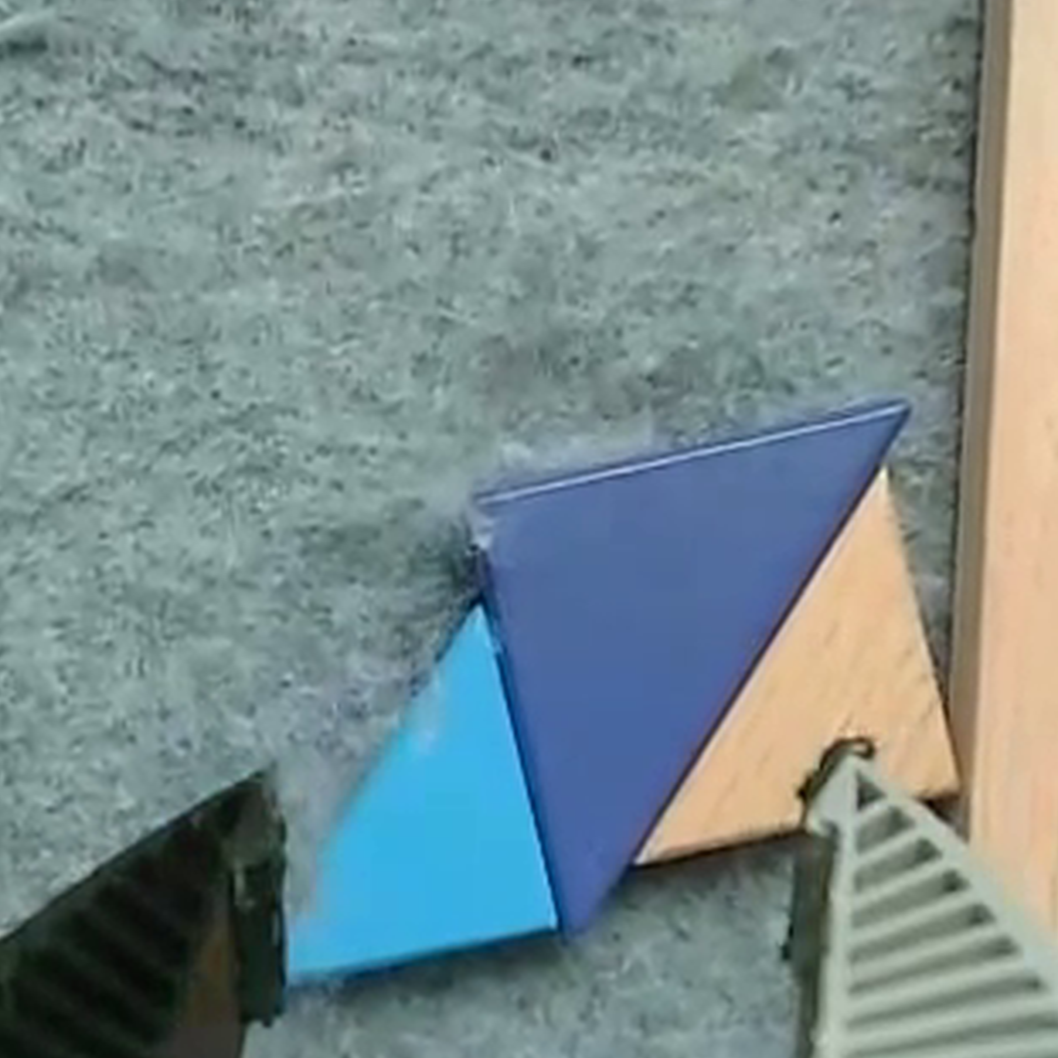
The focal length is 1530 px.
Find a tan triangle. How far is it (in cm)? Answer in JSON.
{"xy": [818, 712], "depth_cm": 15.8}
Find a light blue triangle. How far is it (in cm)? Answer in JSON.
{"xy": [437, 835], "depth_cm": 15.8}
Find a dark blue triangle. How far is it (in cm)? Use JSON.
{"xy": [658, 597], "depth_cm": 15.8}
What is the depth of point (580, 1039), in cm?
16.5
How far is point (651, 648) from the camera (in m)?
0.158
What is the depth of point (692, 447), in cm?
16.0
